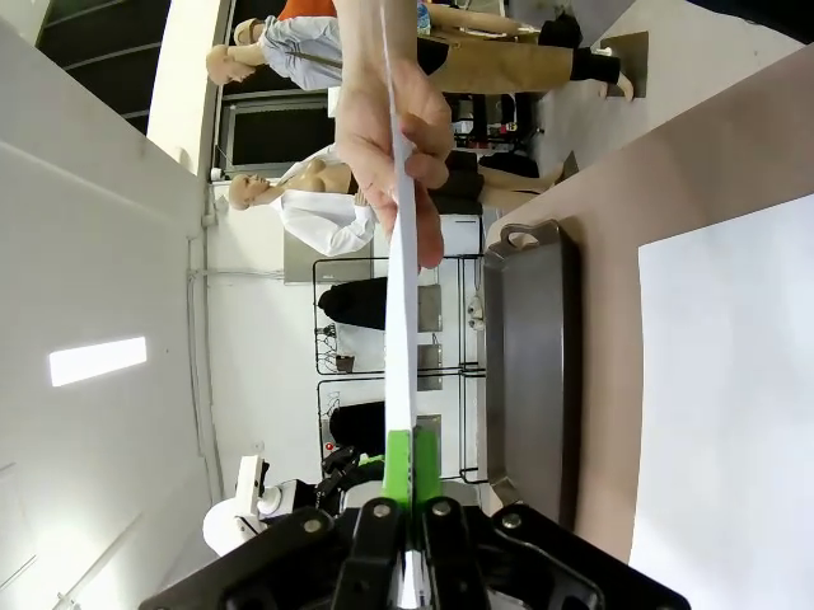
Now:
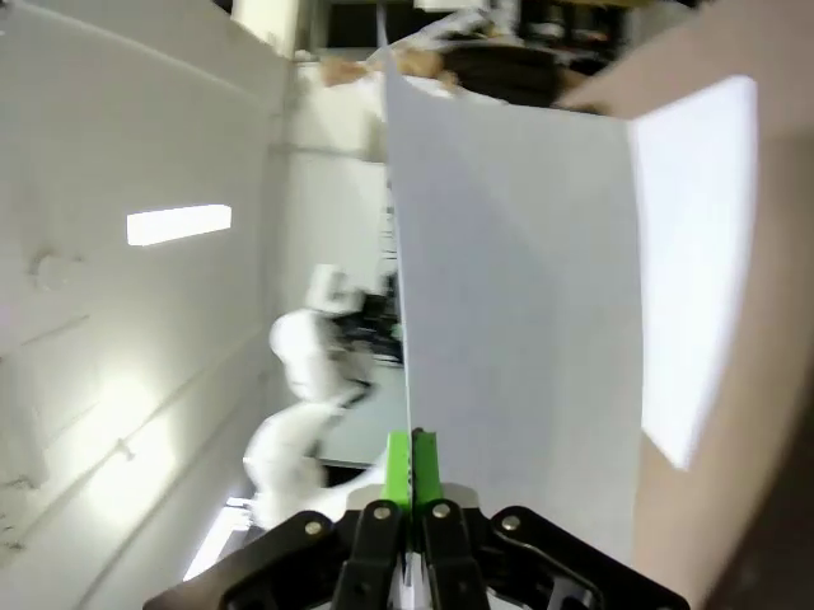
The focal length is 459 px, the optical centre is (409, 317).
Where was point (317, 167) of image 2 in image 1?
[238, 290]
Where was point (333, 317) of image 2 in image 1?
[264, 517]
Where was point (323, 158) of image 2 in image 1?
[244, 281]
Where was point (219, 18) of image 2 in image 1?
[131, 136]
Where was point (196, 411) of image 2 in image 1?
[140, 556]
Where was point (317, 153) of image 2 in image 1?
[237, 275]
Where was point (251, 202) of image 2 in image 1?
[172, 331]
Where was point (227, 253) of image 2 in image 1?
[153, 388]
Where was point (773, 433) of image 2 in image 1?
out of view
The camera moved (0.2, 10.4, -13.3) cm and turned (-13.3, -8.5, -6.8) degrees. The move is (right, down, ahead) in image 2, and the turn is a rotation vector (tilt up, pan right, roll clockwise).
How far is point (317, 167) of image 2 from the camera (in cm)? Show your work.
In image 1: (238, 290)
Lens distortion: too large to triangulate
Estimated depth ≈ 458.8 cm
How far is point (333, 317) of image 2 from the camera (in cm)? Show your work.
In image 1: (264, 517)
Lens distortion: too large to triangulate
Estimated depth ≈ 73.7 cm
